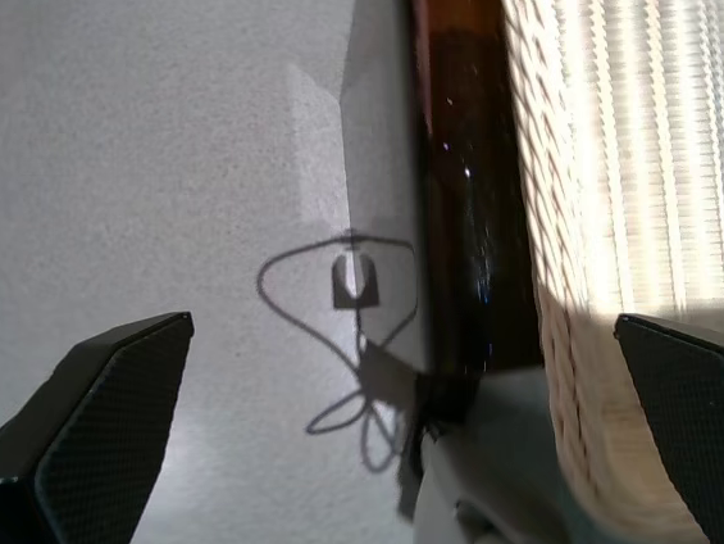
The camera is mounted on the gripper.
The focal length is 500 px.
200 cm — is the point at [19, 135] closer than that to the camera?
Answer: yep
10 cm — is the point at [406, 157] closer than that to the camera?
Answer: nope
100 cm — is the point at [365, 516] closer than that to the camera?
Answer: yep
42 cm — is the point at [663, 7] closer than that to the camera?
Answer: yep
